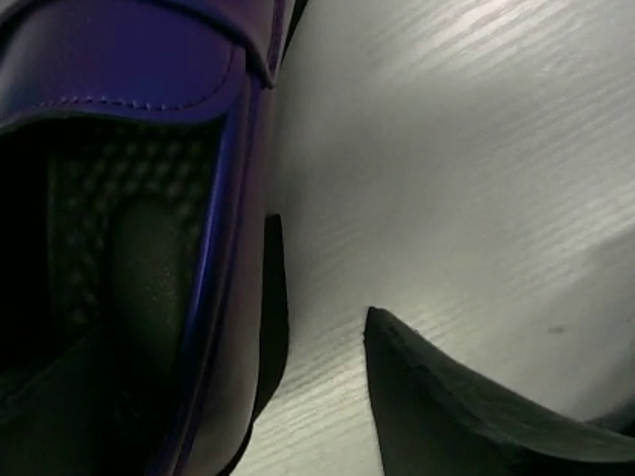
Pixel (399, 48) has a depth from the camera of 200 mm.
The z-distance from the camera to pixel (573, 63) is 192 mm.
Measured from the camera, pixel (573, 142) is 197 mm away.
